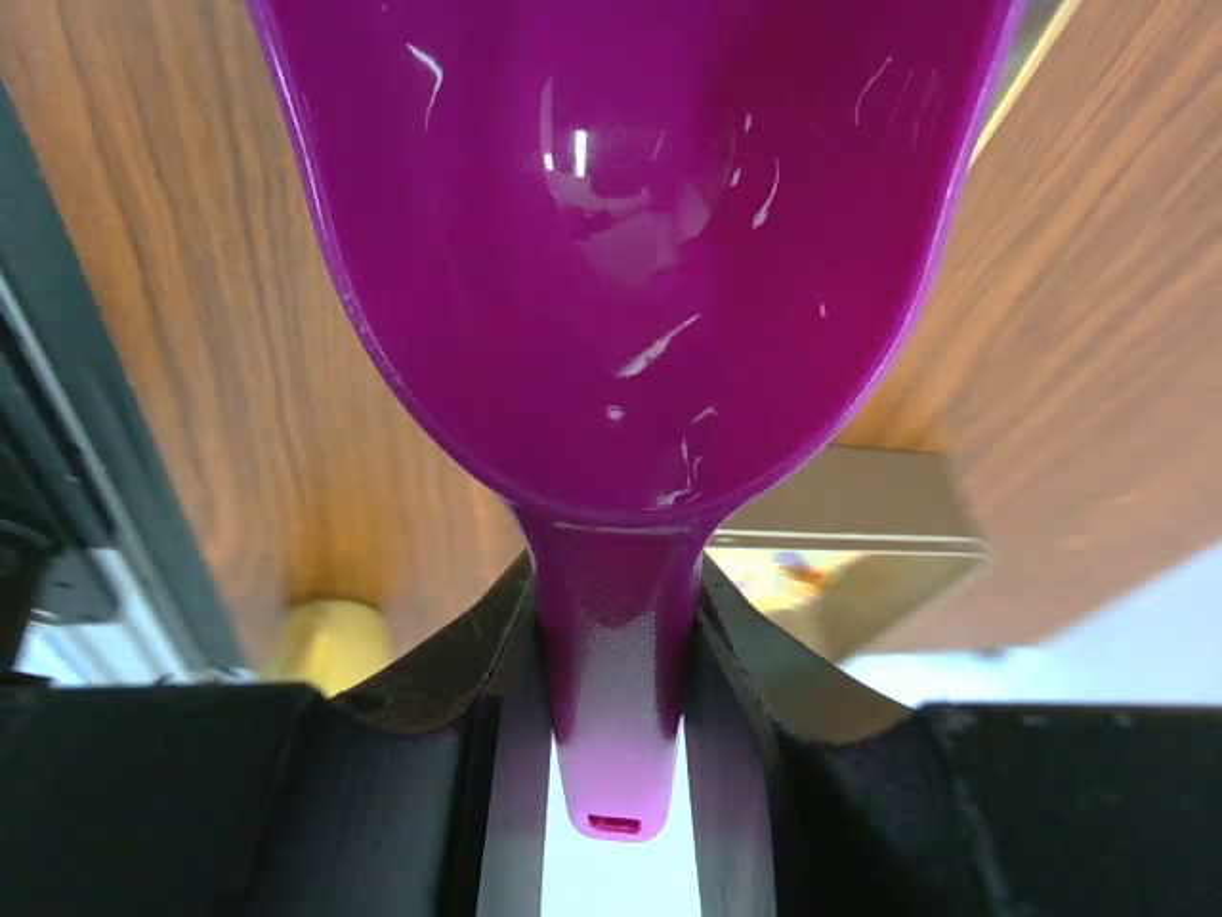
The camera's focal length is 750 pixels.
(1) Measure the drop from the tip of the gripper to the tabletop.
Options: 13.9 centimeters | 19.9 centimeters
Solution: 13.9 centimeters
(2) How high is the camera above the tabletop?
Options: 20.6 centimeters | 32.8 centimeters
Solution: 20.6 centimeters
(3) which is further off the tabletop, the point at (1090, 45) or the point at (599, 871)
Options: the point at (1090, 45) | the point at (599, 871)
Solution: the point at (599, 871)
